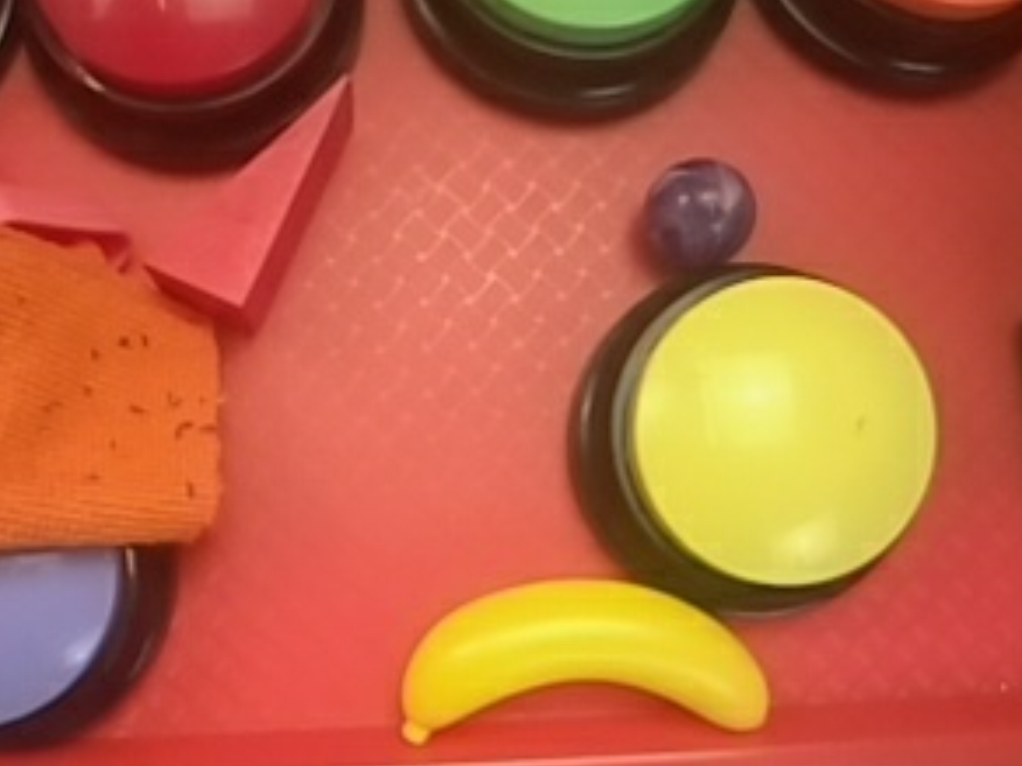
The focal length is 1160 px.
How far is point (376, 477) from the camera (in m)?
0.291
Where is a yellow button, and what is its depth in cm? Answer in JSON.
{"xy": [778, 417], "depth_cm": 25.8}
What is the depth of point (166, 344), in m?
0.263
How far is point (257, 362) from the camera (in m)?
0.292
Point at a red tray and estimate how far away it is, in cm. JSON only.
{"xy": [467, 264], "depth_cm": 29.3}
